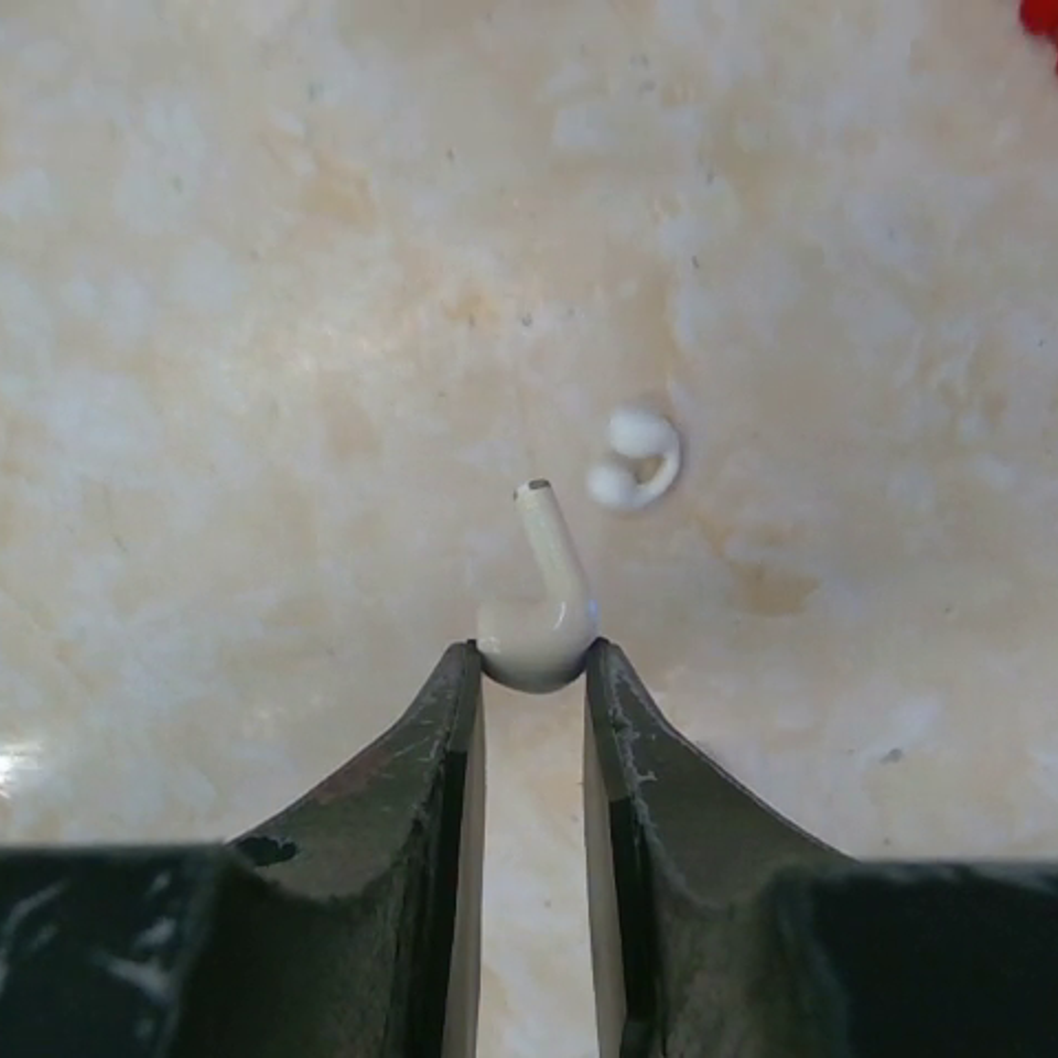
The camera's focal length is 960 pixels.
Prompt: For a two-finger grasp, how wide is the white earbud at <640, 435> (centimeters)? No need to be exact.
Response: about 2 centimeters

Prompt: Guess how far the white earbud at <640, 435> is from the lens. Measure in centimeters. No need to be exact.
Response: about 25 centimeters

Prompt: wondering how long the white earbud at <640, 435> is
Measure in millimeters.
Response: about 27 millimeters

